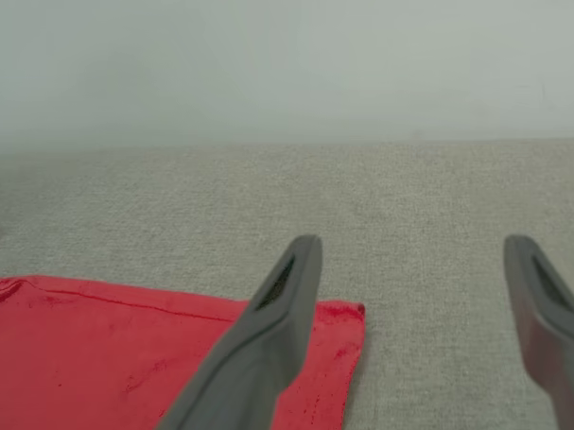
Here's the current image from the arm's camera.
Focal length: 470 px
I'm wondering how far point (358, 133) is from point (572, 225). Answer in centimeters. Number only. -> 34.3
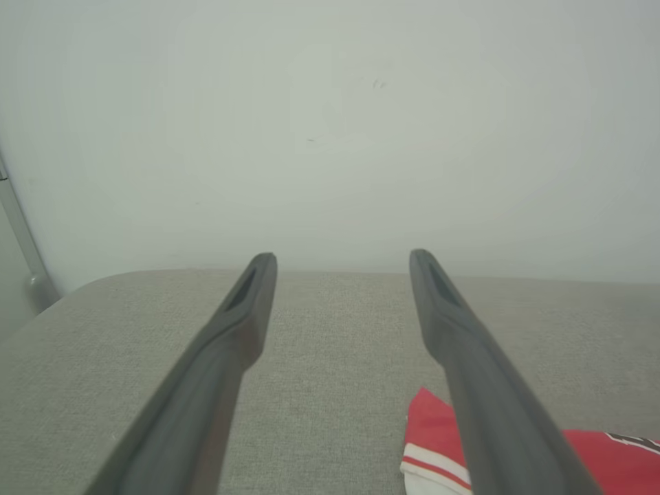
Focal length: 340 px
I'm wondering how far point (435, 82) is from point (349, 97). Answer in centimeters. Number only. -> 14.0
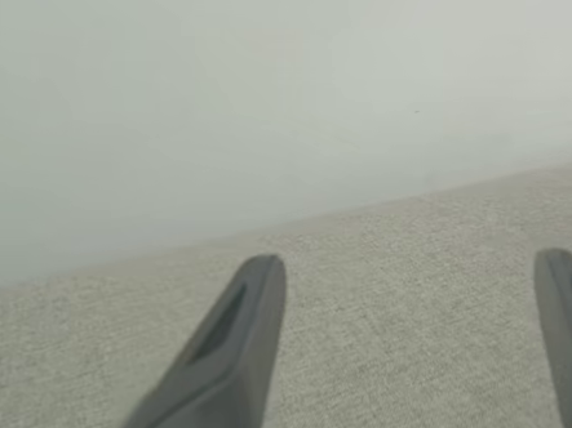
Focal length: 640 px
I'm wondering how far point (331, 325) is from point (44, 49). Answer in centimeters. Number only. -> 26.2
